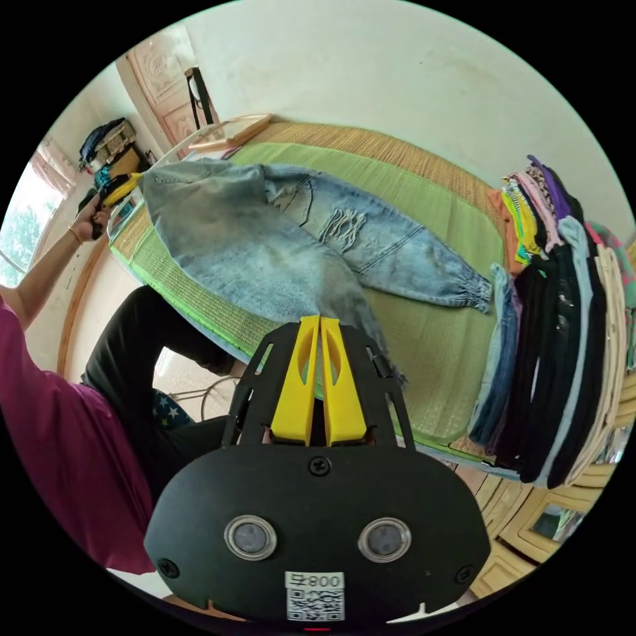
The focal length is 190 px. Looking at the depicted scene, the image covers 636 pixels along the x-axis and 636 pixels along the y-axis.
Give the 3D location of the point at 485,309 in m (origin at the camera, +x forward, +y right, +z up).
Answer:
(0.290, 0.334, 0.028)

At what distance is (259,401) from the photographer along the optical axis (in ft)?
0.22

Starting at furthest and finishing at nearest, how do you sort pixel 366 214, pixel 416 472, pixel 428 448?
pixel 366 214, pixel 428 448, pixel 416 472

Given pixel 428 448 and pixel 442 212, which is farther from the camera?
pixel 442 212

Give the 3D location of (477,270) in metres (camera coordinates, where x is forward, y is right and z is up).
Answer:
(0.313, 0.346, 0.116)

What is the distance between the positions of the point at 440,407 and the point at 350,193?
44.2 cm

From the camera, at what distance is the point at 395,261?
32.1cm

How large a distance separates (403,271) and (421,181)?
33.4 centimetres

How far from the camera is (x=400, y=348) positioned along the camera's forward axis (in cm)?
28.9

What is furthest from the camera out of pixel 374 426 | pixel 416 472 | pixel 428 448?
pixel 428 448

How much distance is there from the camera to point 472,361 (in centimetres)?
27.3

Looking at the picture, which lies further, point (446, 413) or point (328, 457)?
point (446, 413)

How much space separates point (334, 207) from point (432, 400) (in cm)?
41.2

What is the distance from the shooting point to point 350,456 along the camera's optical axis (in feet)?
0.15

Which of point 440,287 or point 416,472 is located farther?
point 440,287

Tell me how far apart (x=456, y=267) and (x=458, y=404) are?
10.23 inches

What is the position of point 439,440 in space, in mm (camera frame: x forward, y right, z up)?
(245, 205, -202)

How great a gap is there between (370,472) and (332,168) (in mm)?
583

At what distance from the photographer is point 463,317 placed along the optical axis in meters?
0.29

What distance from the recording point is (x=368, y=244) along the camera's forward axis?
334mm

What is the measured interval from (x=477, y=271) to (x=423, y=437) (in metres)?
0.35

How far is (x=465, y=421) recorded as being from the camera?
0.816ft

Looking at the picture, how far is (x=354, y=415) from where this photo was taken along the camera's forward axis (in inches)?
2.55
